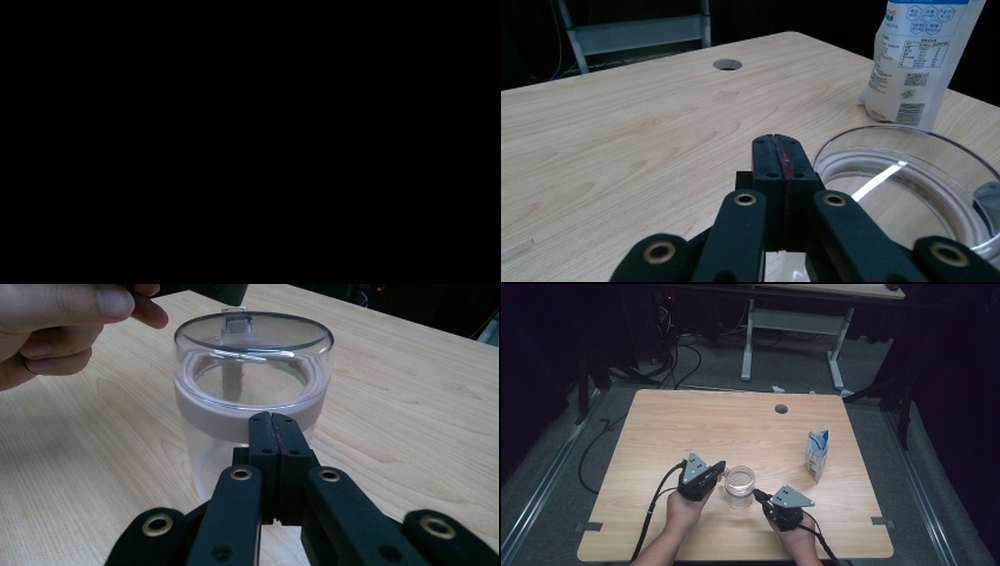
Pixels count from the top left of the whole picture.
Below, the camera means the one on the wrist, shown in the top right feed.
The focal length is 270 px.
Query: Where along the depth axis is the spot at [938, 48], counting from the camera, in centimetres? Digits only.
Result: 26.2
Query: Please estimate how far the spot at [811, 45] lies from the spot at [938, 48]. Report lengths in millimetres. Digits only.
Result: 325
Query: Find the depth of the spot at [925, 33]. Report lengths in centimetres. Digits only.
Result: 25.7
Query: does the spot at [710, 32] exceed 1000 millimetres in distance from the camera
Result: Yes.
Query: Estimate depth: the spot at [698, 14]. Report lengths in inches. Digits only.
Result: 62.9
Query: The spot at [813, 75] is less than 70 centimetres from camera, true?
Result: Yes.
